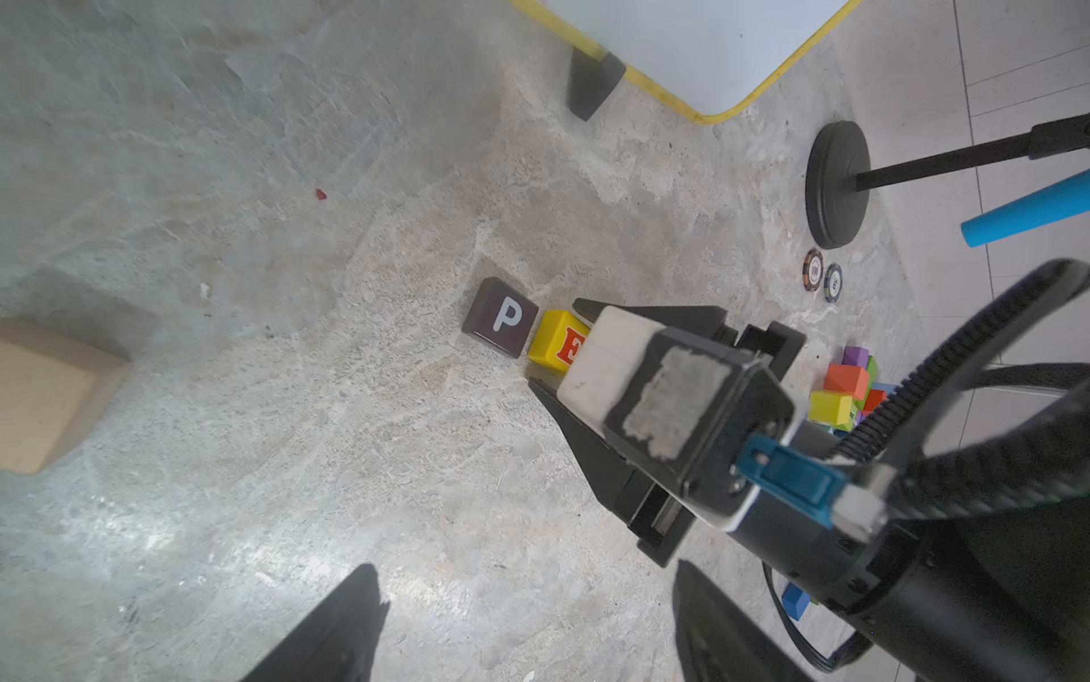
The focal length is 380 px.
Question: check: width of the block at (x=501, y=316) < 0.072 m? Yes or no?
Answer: Yes.

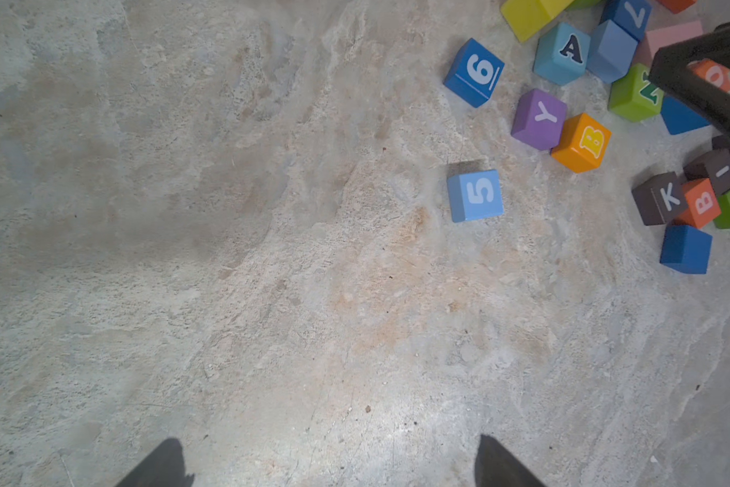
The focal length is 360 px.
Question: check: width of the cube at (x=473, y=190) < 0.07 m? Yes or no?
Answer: Yes.

